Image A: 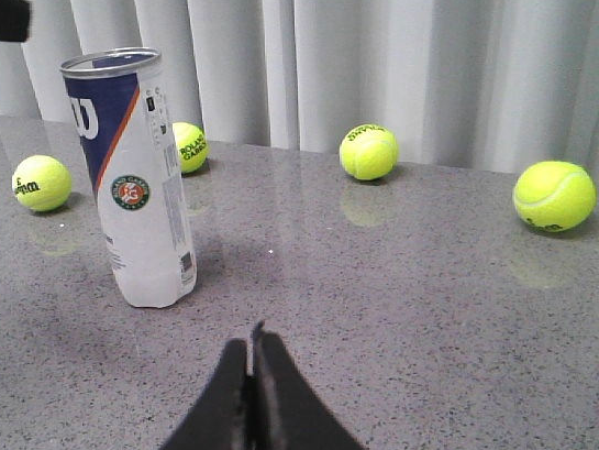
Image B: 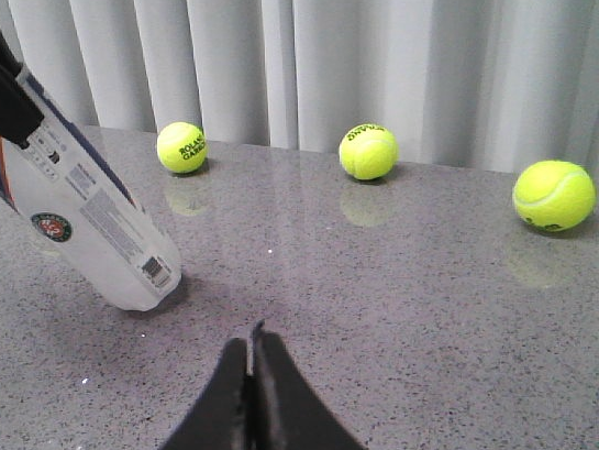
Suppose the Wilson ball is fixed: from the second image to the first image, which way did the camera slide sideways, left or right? left
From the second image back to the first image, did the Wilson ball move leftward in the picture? no
